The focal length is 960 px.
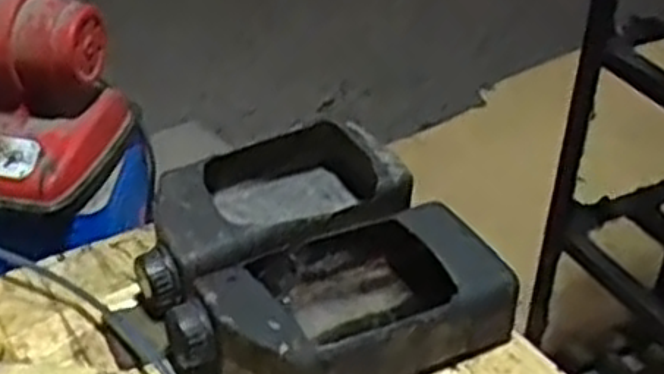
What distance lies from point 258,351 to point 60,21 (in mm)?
547

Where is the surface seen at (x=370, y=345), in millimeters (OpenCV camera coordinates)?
(24, 100, 612)

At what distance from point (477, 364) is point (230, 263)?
18.5 cm

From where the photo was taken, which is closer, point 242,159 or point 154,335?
point 154,335

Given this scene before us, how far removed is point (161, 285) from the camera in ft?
2.215

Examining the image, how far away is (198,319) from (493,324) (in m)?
0.205

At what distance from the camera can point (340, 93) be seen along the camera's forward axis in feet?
6.369

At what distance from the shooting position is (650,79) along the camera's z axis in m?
0.915

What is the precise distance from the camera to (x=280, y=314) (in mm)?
624

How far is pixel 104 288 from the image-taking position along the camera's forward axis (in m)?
0.726

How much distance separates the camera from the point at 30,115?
41.73 inches

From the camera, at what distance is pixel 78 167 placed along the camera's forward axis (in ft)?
3.463

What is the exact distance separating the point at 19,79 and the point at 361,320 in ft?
1.750

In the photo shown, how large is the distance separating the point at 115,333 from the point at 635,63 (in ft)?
1.775

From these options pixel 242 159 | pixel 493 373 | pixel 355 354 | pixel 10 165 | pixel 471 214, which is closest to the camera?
pixel 355 354

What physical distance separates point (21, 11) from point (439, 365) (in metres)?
0.610

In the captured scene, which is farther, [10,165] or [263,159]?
[10,165]

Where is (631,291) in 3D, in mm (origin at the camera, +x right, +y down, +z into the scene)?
(301, 105, 997)

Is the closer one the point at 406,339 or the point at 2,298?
the point at 406,339

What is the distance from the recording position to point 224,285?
0.639 metres

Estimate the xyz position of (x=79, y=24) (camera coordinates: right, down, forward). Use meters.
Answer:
(-0.276, -0.178, 1.023)

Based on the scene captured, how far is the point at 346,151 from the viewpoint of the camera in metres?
0.816

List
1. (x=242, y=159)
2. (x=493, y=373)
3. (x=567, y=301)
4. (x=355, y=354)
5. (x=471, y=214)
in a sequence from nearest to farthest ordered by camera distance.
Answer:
1. (x=355, y=354)
2. (x=493, y=373)
3. (x=242, y=159)
4. (x=567, y=301)
5. (x=471, y=214)
